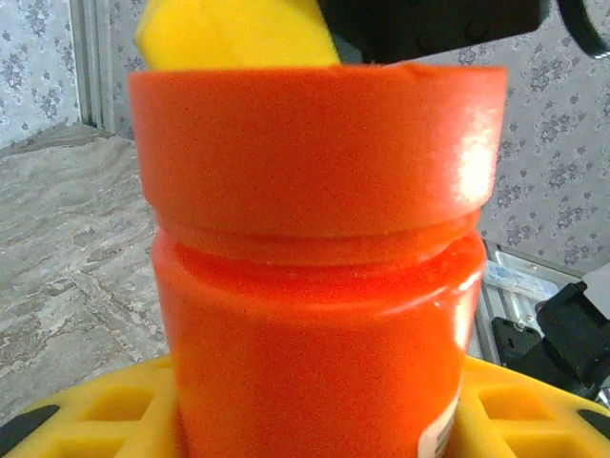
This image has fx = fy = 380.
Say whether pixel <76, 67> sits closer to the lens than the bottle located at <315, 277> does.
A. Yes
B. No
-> B.
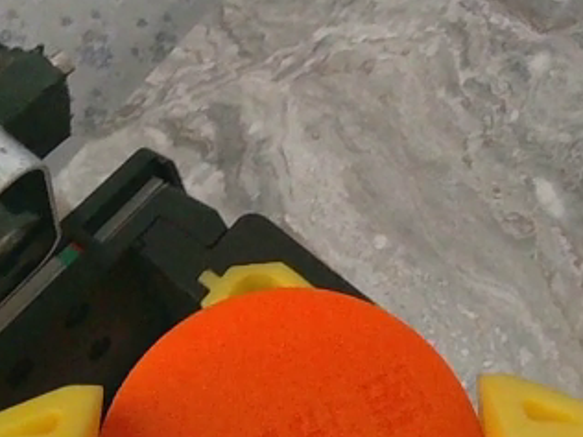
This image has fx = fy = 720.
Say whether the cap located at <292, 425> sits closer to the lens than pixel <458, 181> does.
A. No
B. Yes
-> B.
